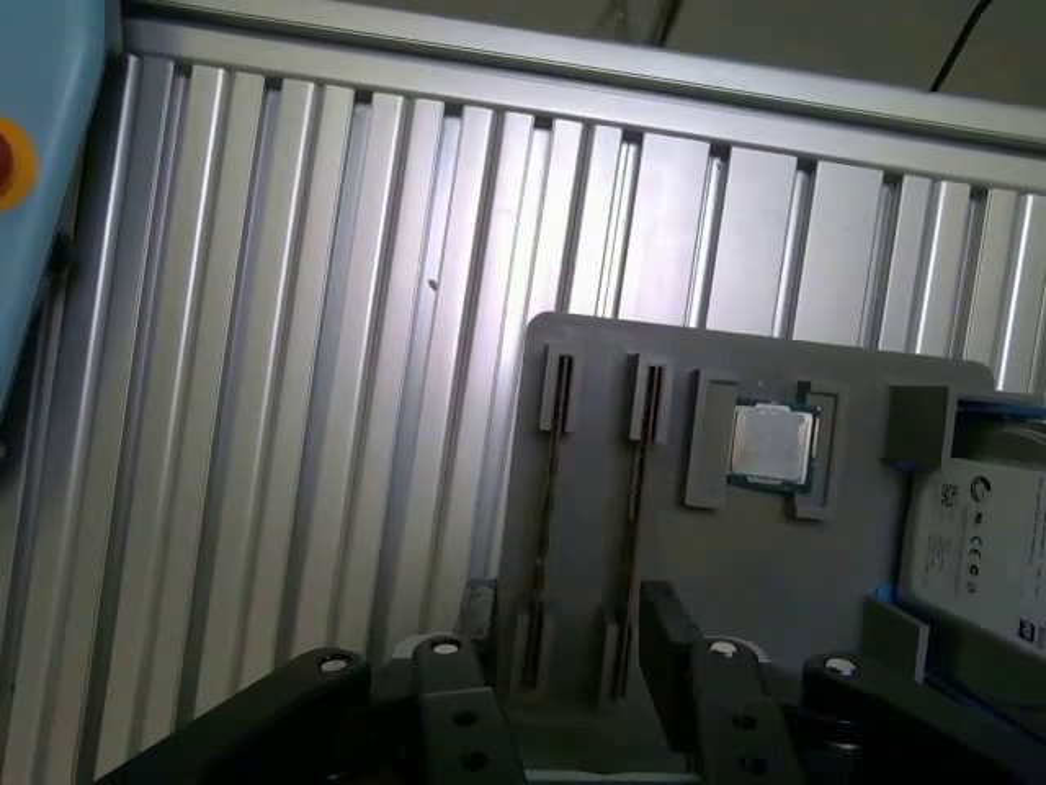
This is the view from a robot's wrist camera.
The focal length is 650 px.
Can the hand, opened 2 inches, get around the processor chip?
yes
